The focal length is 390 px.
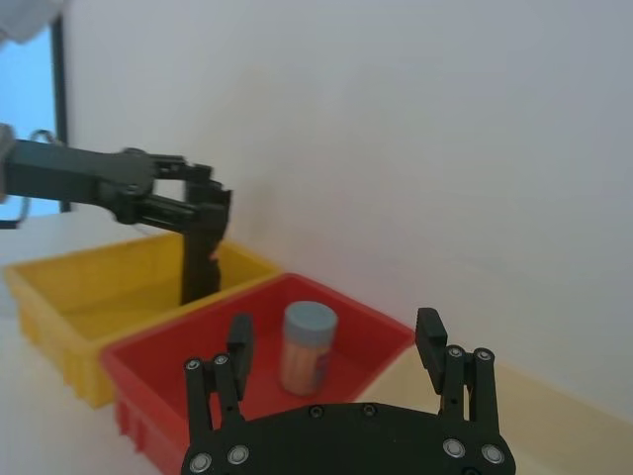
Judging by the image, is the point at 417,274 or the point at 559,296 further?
the point at 417,274

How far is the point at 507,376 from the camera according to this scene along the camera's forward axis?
1.161 ft

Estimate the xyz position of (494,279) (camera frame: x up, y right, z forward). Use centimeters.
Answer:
(-4.0, 16.6, 36.5)

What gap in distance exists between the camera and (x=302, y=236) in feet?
1.593

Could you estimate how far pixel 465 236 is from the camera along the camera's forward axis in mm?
372

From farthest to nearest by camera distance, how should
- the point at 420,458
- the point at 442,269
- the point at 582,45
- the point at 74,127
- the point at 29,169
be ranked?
the point at 74,127, the point at 442,269, the point at 582,45, the point at 29,169, the point at 420,458

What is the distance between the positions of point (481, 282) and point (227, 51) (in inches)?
16.39

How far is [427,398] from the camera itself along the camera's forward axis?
0.388 metres

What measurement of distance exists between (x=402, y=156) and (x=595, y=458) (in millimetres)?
311

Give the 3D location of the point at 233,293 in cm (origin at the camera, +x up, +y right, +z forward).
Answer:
(-6.0, -8.8, 41.6)

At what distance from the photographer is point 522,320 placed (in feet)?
1.169

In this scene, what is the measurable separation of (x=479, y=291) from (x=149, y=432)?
1.004 ft

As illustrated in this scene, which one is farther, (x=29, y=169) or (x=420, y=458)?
(x=29, y=169)

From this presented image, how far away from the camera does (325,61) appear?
1.396ft

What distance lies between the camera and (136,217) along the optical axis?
0.955 feet

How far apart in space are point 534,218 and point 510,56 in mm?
138

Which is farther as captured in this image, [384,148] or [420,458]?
[384,148]

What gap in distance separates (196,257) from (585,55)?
418mm

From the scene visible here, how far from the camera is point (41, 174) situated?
276mm

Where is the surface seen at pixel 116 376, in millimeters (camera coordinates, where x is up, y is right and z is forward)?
(-102, -146, 282)

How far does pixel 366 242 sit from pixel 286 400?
0.183 meters

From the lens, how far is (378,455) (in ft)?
0.324

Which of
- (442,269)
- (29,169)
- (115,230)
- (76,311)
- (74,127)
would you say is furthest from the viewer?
(74,127)
